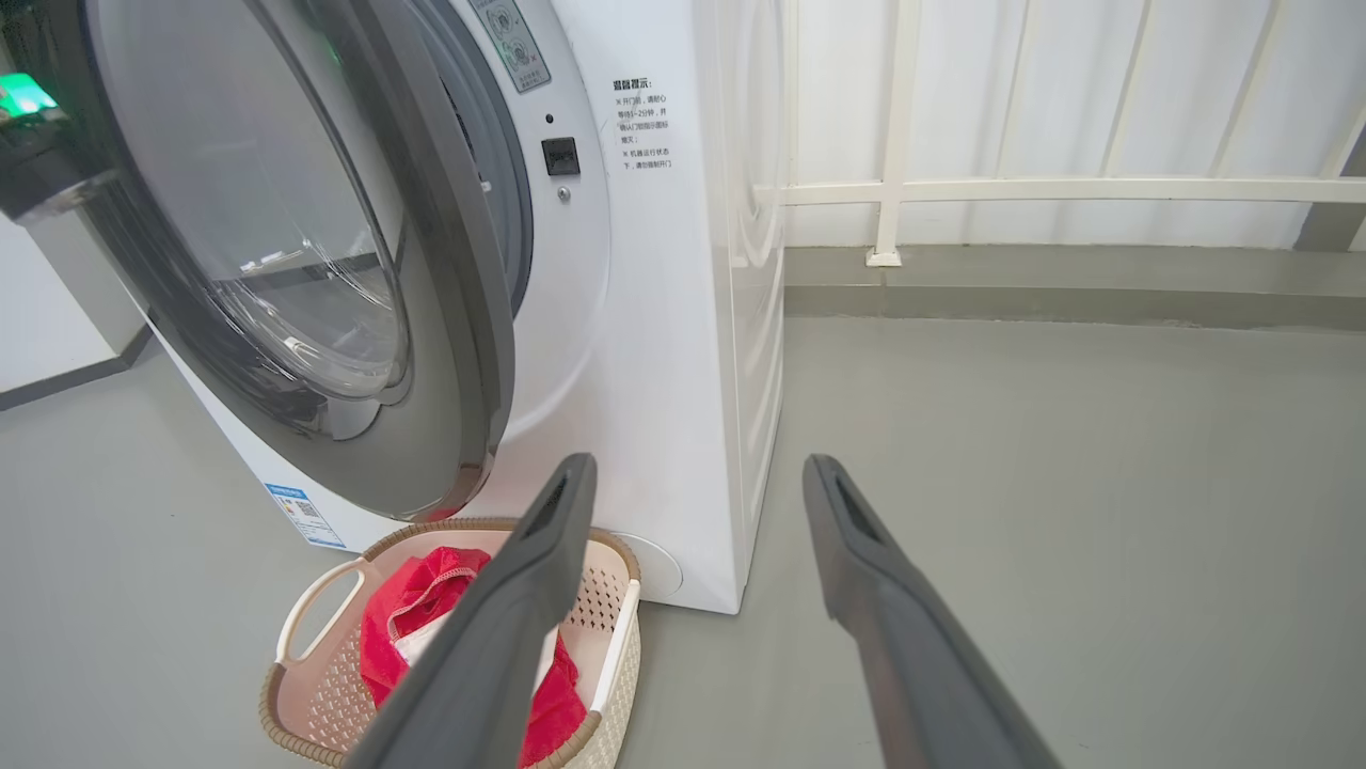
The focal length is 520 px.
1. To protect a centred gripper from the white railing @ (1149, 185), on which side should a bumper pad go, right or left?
Right.
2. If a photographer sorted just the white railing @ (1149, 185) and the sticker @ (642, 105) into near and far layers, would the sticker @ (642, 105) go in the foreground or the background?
The foreground.
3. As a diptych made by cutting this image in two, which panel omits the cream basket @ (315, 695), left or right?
Right.
